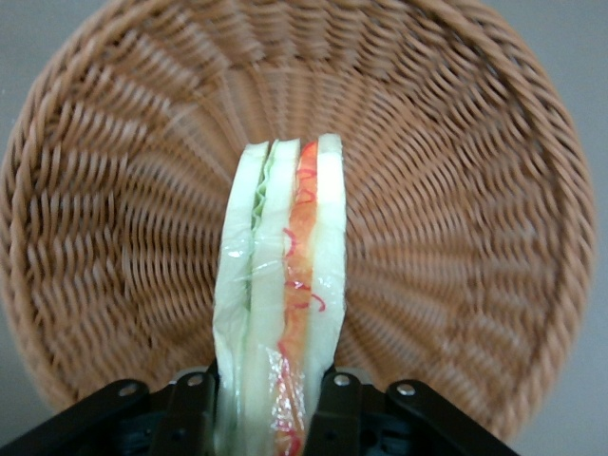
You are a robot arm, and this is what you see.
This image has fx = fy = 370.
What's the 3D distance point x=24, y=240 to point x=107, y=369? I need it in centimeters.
8 cm
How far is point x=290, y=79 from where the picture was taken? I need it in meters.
0.21 m
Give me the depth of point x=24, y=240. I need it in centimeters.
18 cm
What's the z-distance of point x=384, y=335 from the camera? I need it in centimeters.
23 cm
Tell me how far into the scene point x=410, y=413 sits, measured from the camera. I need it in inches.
4 in
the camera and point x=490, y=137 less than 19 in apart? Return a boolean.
true
